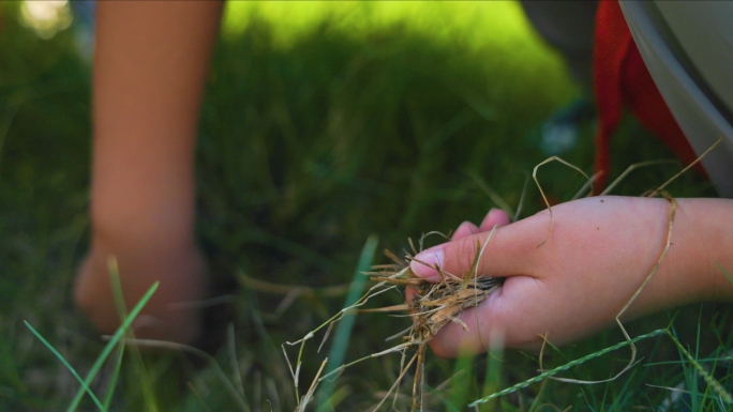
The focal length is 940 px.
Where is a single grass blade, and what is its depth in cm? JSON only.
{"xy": [565, 367], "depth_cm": 38.3}
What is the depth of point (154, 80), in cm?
48.4
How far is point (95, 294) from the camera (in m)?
0.508
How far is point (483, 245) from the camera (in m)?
0.417
